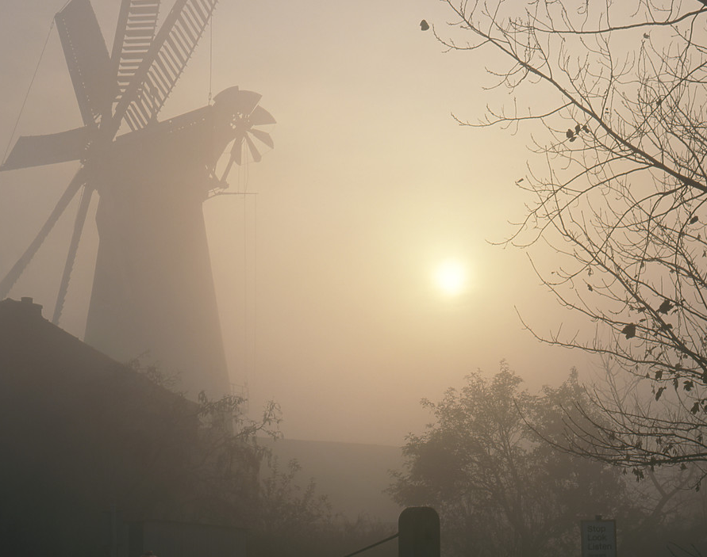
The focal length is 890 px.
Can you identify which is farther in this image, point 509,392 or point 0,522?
point 509,392

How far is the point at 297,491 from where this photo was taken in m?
41.0

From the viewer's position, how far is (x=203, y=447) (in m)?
29.6

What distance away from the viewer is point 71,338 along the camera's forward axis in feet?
96.6

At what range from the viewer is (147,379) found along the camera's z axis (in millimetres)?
29649

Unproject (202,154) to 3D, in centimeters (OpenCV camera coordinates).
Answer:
(-771, -637, 4529)

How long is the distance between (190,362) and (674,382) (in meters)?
37.5

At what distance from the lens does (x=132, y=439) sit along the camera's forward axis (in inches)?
1091

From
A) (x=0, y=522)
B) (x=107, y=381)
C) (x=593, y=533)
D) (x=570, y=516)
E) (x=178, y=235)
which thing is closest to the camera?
(x=593, y=533)

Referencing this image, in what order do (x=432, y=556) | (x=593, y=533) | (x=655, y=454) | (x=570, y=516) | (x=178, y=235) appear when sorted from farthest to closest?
(x=178, y=235)
(x=570, y=516)
(x=593, y=533)
(x=655, y=454)
(x=432, y=556)

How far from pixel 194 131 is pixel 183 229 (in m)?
4.96

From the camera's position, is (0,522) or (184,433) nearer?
(0,522)

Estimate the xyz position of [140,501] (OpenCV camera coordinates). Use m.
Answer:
(-6.56, 6.90, 27.38)

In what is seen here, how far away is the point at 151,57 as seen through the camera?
46.2 metres

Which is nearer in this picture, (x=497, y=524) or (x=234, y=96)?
(x=497, y=524)

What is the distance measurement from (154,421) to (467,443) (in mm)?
13489

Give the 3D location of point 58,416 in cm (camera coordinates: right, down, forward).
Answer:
(-894, 418, 2682)

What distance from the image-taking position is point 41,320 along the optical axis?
28.0 metres

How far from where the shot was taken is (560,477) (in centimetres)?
3520

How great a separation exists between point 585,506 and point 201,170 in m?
24.7

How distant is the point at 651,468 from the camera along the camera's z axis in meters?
6.76

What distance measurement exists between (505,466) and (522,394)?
3.11m

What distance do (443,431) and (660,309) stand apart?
1216 inches
